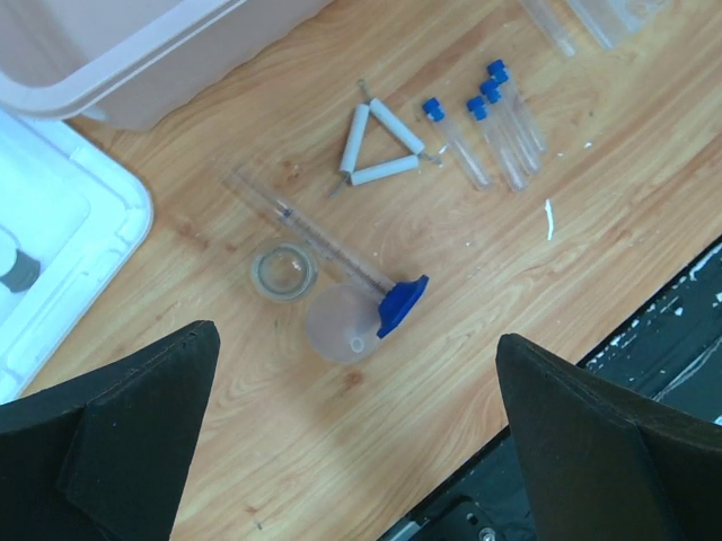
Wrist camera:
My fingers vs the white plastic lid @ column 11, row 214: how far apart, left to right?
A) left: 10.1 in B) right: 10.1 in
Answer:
A) left: 10.1 in
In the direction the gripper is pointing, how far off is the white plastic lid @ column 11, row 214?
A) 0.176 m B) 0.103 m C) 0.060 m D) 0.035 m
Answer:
A) 0.176 m
